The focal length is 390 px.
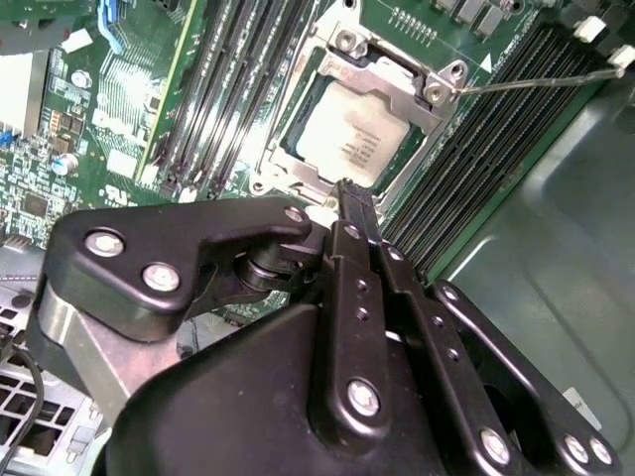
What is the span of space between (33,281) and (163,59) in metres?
0.18

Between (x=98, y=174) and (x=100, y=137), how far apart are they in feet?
0.07

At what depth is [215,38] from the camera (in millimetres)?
165

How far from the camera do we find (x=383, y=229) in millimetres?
218

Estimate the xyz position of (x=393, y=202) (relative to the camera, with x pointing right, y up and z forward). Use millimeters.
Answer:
(41, 18, 209)

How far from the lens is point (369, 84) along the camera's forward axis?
6.55 inches

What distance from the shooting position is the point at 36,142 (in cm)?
19.3

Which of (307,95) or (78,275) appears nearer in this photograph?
(78,275)

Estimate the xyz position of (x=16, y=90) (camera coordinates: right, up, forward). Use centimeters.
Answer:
(-13.4, 6.5, 17.3)

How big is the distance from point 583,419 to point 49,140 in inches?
9.36

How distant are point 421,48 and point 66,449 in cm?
27.2

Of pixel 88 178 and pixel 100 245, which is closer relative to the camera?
pixel 100 245

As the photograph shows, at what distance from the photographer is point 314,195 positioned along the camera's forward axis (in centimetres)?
20.3

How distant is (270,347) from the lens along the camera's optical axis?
7.3 cm

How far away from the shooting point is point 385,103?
0.576 ft

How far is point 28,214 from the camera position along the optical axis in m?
0.21

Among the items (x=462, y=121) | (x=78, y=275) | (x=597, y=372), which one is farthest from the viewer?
(x=462, y=121)

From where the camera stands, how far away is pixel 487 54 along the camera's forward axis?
172mm

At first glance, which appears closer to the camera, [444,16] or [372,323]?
[372,323]

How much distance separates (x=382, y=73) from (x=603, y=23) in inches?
3.32

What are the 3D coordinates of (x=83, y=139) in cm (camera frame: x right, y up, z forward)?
(-11.5, 4.8, 19.2)

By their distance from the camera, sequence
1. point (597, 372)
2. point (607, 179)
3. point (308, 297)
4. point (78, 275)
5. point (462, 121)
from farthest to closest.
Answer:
point (462, 121) > point (607, 179) > point (597, 372) > point (308, 297) > point (78, 275)

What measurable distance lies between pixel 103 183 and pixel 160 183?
0.139 ft
